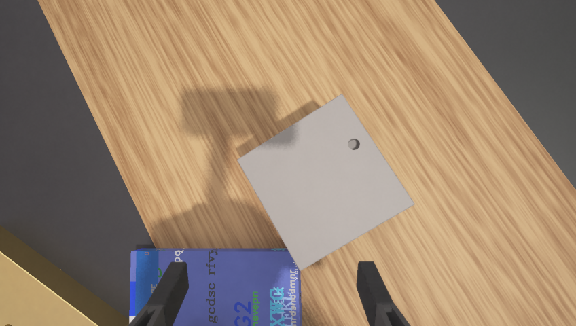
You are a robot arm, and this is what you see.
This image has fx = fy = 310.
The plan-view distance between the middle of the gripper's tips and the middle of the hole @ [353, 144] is 7.3 cm.
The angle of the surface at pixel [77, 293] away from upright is 0°.
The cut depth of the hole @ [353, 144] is 0.5 cm.
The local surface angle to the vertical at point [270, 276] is 90°.
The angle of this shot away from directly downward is 11°.
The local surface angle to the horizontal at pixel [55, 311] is 0°.
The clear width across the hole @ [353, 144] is 0.6 cm.
